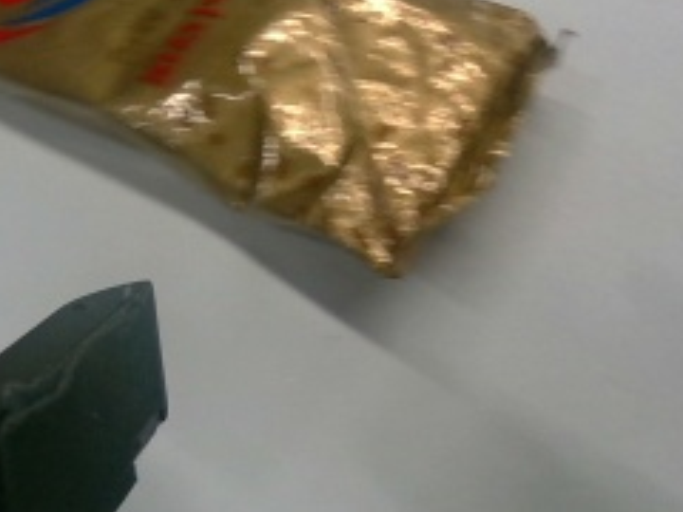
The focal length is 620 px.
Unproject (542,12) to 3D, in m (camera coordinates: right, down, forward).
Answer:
(0.066, -0.080, 0.199)

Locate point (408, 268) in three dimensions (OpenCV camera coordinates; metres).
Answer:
(0.017, 0.003, 0.156)

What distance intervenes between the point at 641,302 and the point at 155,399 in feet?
0.372

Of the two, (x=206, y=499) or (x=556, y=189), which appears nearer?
(x=206, y=499)

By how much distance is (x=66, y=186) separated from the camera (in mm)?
184

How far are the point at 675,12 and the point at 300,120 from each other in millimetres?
135

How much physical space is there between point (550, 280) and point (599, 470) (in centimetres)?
4.6

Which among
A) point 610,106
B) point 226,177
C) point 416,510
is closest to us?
point 416,510

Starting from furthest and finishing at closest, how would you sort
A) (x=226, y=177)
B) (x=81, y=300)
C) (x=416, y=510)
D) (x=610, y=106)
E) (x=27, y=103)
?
(x=27, y=103) → (x=610, y=106) → (x=226, y=177) → (x=416, y=510) → (x=81, y=300)

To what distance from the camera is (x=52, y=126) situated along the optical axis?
0.196 metres

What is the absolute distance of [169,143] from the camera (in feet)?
0.513

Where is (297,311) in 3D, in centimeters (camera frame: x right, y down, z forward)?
(-1.1, 1.4, 15.4)

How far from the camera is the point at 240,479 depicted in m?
0.135

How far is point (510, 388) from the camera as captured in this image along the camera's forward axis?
137 millimetres

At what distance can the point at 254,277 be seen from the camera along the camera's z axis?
161 millimetres

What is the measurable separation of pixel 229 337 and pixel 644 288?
0.335 feet

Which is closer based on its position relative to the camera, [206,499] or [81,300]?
[81,300]

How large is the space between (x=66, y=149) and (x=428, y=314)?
0.119 m

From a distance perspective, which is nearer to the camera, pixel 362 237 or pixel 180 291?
pixel 362 237

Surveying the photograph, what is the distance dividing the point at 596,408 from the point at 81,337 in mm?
107

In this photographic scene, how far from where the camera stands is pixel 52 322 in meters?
0.079

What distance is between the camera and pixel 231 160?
14.9 cm

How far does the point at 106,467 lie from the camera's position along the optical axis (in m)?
0.075
